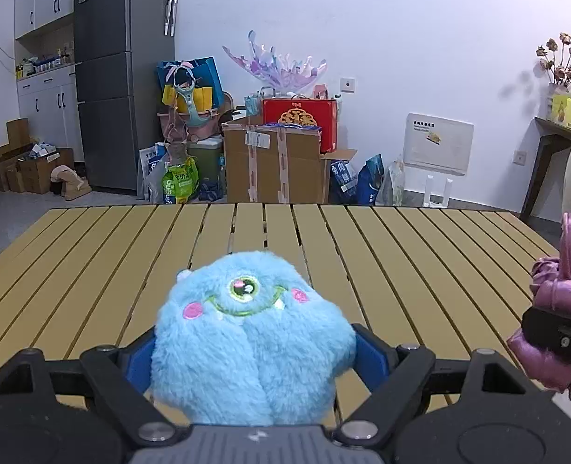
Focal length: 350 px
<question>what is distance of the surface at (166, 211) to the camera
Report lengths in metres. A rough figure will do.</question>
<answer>0.7</answer>
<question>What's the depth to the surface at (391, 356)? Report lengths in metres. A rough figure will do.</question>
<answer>0.1</answer>
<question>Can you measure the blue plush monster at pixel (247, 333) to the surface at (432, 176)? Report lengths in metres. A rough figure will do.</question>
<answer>2.1</answer>
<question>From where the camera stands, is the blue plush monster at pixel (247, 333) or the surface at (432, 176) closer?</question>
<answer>blue plush monster at pixel (247, 333)</answer>
